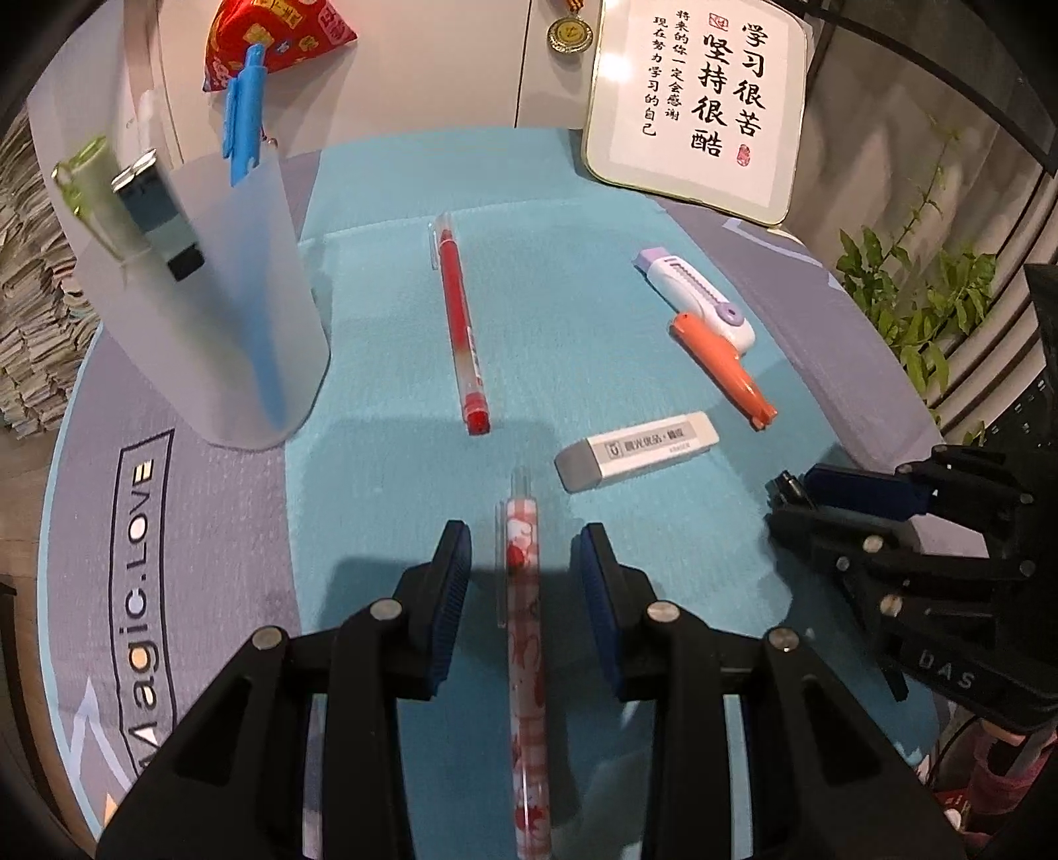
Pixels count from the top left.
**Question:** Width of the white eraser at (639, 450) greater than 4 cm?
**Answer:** Nope.

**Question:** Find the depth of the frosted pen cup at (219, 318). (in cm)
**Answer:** I'd say 9 cm.

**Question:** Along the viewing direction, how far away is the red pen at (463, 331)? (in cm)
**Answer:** It's 17 cm away.

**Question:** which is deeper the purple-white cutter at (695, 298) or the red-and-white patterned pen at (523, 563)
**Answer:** The more distant is the purple-white cutter.

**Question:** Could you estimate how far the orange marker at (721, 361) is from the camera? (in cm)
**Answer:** About 17 cm from the camera.

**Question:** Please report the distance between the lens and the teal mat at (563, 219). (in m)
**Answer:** It's roughly 0.23 m from the lens.

